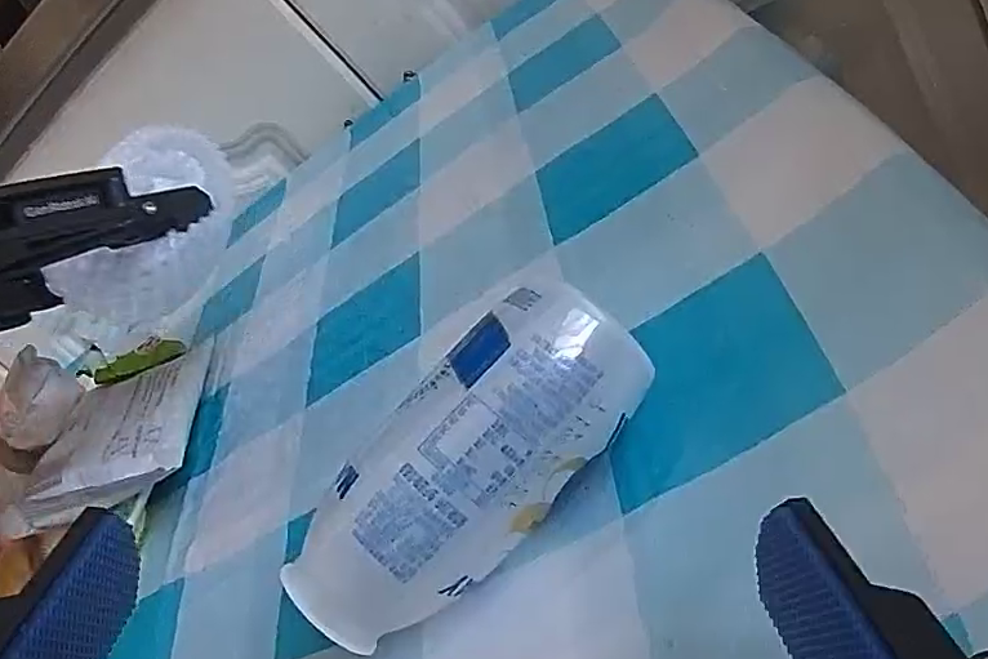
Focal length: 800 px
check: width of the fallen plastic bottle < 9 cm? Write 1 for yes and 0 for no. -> 1
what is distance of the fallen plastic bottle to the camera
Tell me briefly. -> Roughly 16.4 cm from the viewpoint.
